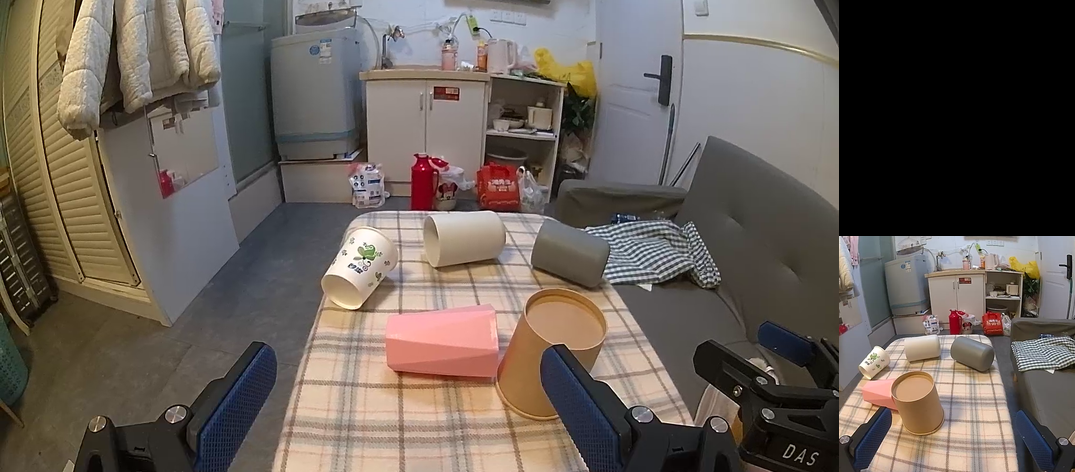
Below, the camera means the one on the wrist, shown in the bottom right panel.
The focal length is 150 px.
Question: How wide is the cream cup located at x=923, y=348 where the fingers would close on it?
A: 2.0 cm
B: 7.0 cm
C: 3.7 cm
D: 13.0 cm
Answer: B: 7.0 cm

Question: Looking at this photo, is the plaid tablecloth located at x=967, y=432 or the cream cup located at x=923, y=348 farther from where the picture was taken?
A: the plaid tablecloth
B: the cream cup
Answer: B: the cream cup

